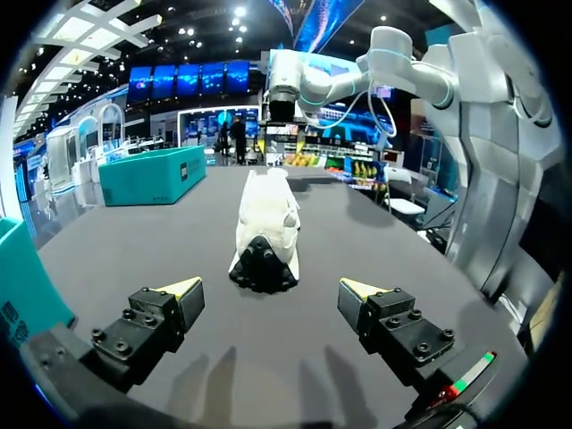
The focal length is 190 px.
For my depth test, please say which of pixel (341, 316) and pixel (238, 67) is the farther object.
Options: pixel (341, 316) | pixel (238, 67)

pixel (238, 67)

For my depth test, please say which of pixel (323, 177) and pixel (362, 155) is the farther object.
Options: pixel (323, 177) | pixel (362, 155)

pixel (362, 155)

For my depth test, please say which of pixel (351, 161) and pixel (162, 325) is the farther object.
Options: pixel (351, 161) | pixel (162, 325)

pixel (351, 161)

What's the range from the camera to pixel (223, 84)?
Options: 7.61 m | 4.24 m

4.24 m

